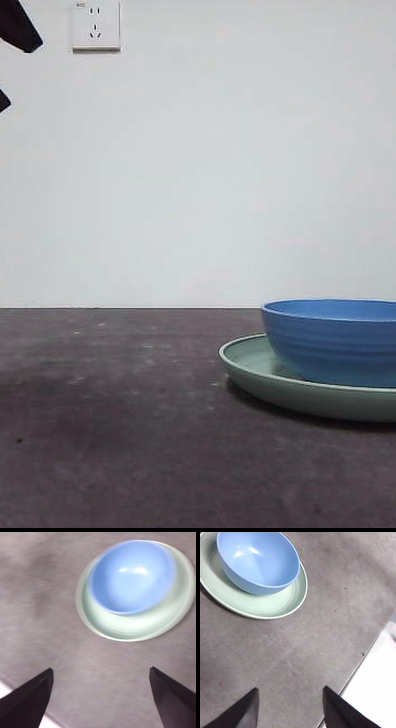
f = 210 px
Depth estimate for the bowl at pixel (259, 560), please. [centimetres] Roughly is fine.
Approximately 40 centimeters.

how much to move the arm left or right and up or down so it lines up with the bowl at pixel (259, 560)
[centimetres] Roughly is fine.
Left: 6 centimeters; up: 8 centimeters.

